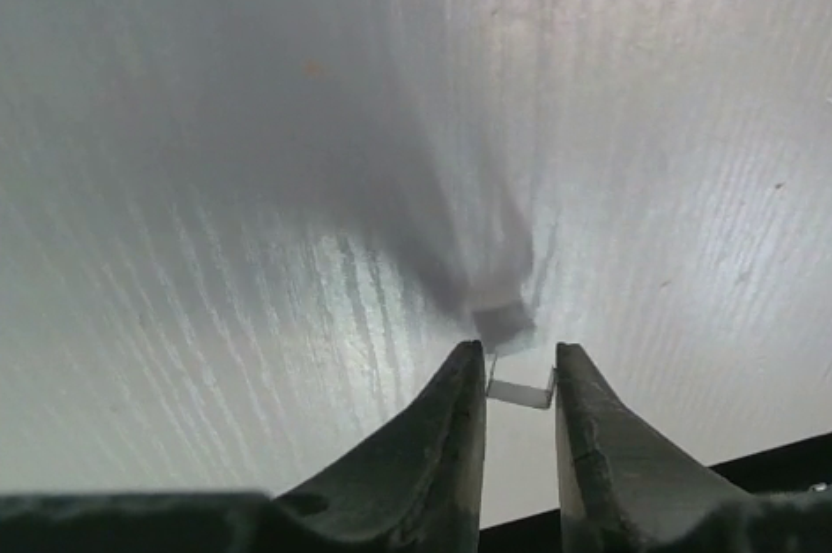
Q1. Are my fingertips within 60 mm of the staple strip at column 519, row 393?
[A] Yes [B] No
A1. A

